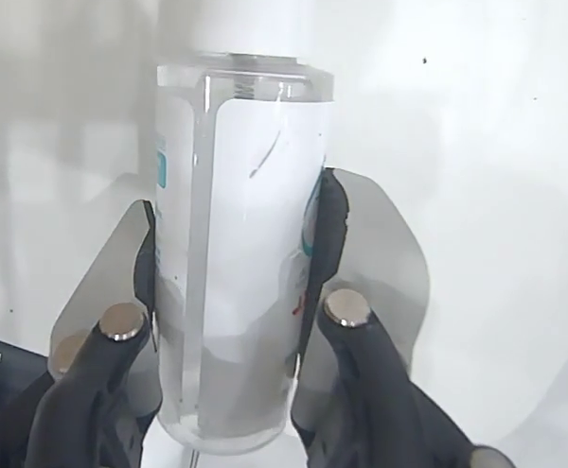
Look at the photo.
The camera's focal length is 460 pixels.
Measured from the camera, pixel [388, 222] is 10.6 cm away.
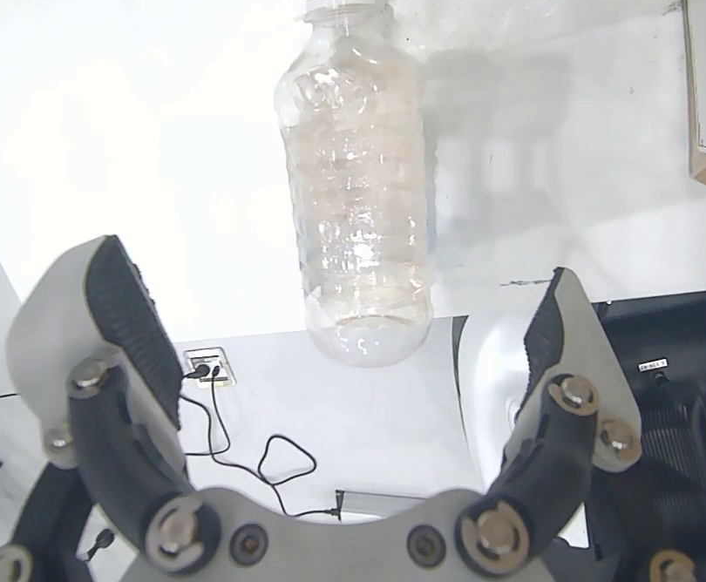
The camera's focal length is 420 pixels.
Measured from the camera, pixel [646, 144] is 20.2 cm away.
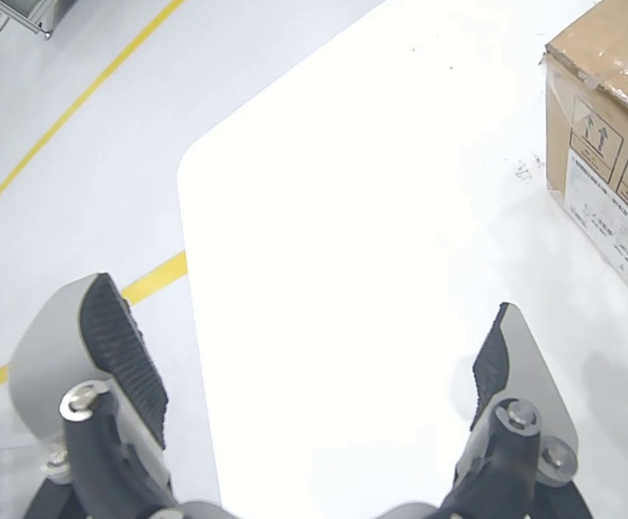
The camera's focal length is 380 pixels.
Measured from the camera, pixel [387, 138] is 41.0 cm away.
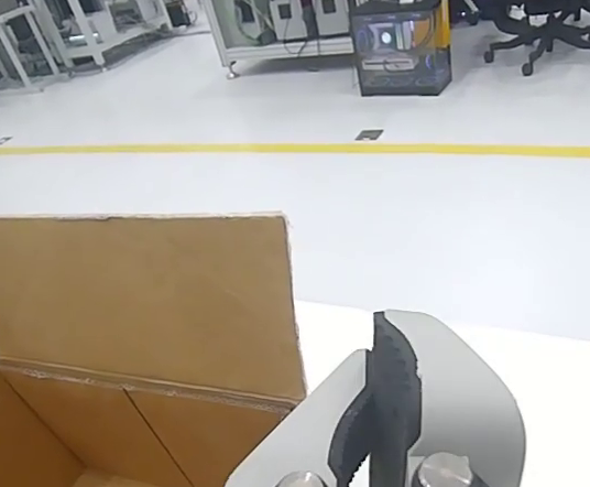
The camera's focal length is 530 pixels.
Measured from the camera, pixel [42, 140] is 385.6 cm away.
